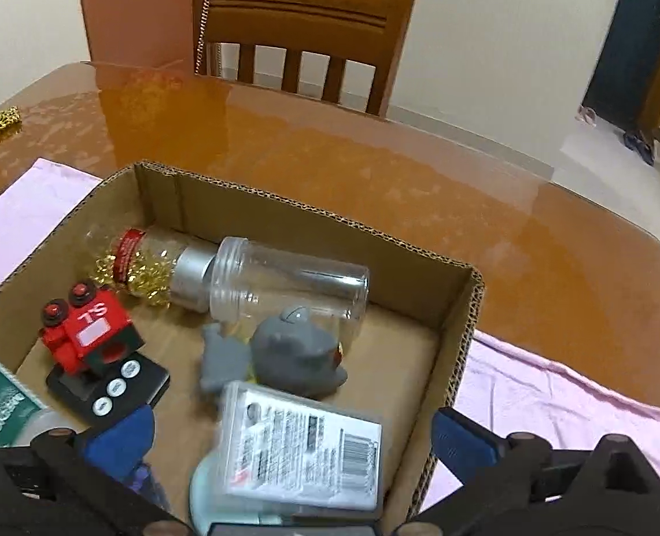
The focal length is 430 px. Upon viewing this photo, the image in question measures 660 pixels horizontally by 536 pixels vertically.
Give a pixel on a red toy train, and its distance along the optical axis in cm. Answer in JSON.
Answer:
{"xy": [92, 336], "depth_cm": 20.3}

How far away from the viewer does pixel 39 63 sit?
104.8 cm

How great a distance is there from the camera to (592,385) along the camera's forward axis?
277mm

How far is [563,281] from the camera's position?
35.4 cm

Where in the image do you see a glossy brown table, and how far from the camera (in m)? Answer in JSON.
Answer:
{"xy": [367, 172], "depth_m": 0.419}

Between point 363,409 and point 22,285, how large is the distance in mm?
221

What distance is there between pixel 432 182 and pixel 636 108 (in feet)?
12.390

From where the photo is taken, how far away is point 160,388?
220mm

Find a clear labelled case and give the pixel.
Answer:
[303,453]

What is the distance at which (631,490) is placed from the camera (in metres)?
0.064

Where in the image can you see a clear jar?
(292, 281)

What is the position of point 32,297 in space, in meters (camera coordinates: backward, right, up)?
(-0.225, -0.187, -0.015)

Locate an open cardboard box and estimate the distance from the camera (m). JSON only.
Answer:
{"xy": [454, 369], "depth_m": 0.198}

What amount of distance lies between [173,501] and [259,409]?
7.3cm

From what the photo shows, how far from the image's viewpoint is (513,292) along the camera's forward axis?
0.337 metres

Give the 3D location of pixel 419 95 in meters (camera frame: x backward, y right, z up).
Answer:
(-1.902, 0.432, 0.823)

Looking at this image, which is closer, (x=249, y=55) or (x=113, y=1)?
(x=249, y=55)

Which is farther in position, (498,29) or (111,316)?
(498,29)

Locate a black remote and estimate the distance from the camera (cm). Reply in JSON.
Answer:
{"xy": [118, 383], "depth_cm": 21.6}

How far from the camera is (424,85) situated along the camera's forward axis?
6.113 feet

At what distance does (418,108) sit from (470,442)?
206.2 cm

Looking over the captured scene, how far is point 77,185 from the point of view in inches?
14.38

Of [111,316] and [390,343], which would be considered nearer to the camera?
[111,316]
